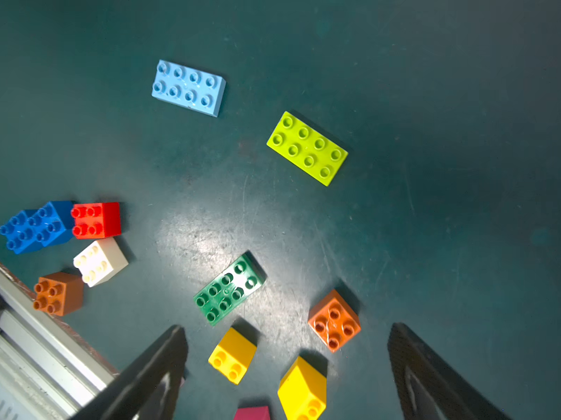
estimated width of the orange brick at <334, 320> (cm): 3.4
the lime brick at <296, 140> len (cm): 6.4
